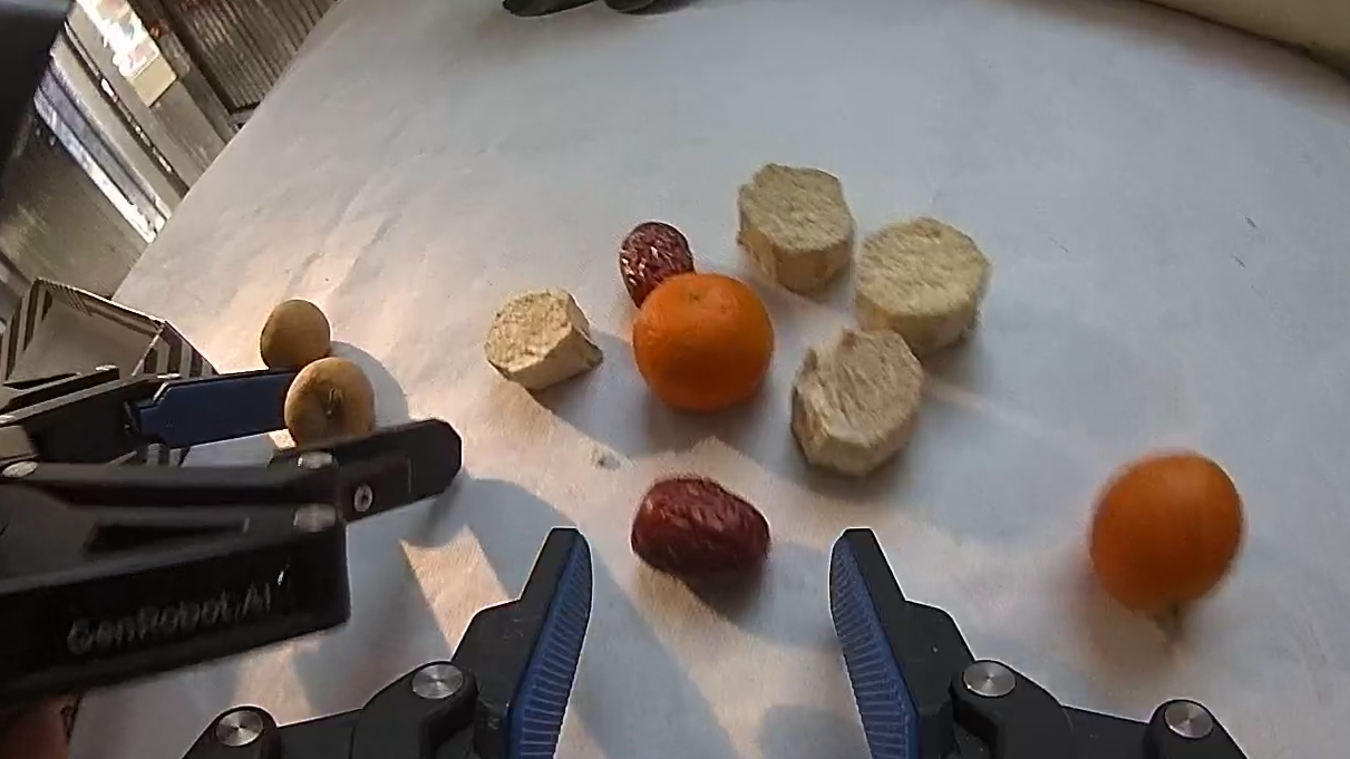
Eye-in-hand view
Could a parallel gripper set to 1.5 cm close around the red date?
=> no
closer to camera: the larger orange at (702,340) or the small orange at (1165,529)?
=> the small orange
